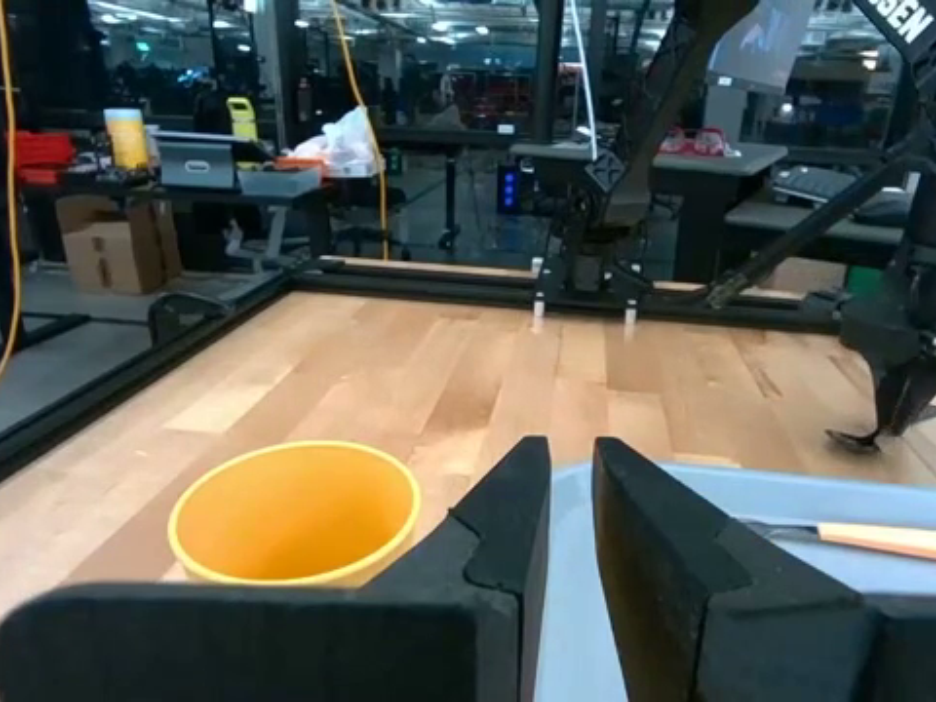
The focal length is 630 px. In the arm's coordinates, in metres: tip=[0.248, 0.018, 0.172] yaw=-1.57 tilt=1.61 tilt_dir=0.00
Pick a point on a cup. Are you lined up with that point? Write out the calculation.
Cup: pixel (297, 511)
Going straight down, the gripper lands: below the picture
Error right in the picture ≈ -0.088 m
Error up in the picture ≈ 0.118 m
Picture right, in the arm's axes = (cos(yaw), sin(yaw)) = (cos(-1.57), sin(-1.57)) = (0.001, -1.000)
Picture up, in the arm's axes = (-sin(yaw), cos(yaw)) = (1.000, 0.001)
Move = error right * picture right + error up * picture up = -0.088 * (0.001, -1.000) + 0.118 * (1.000, 0.001) = (0.118, 0.088) m
Target = tip + move = (0.248, 0.018) + (0.118, 0.088) = (0.366, 0.106) m
Length of the move = sqrt(0.118^2 + 0.088^2) = 0.147 m
Lined up (within 0.02 m)? 0.147 >= 0.02, so no
